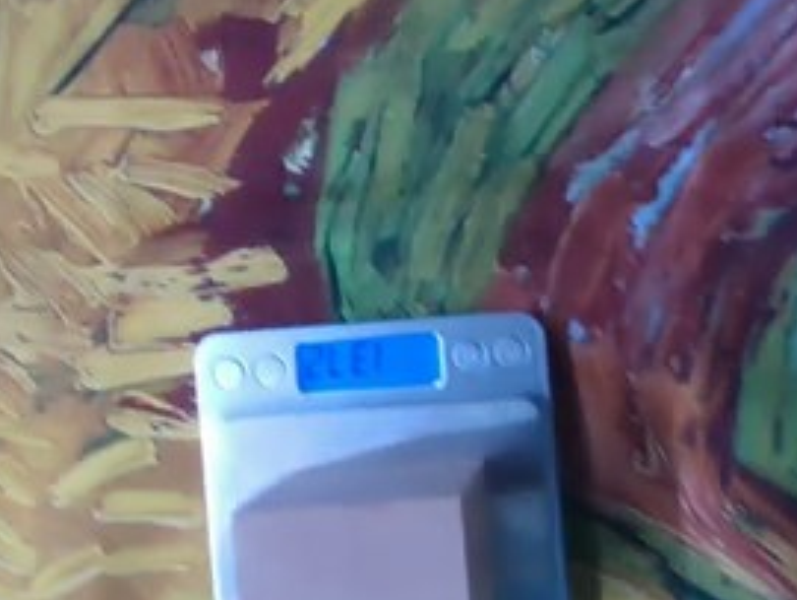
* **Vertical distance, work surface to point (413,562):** 7 centimetres
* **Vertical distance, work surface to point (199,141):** 0 centimetres
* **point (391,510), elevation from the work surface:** 7 centimetres
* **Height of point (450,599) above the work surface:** 7 centimetres
